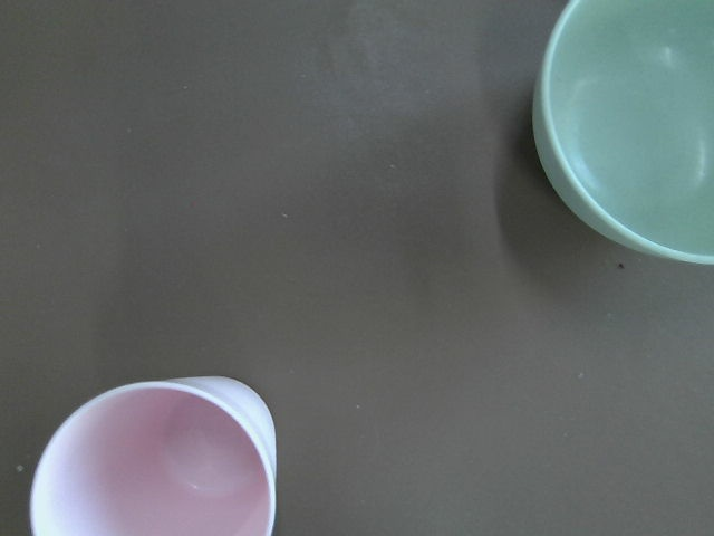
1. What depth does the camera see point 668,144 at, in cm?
It's 25.5 cm away.
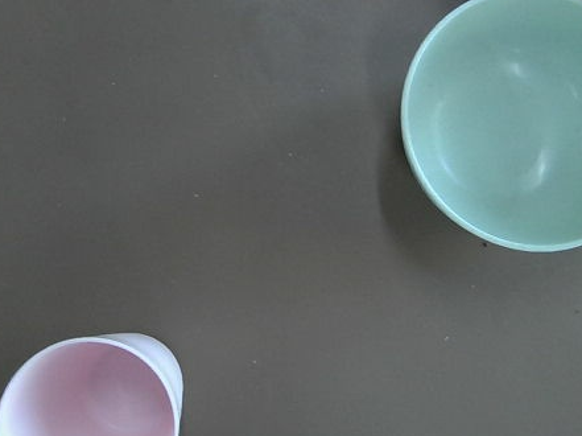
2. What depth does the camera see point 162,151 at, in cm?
It's 35.2 cm away.
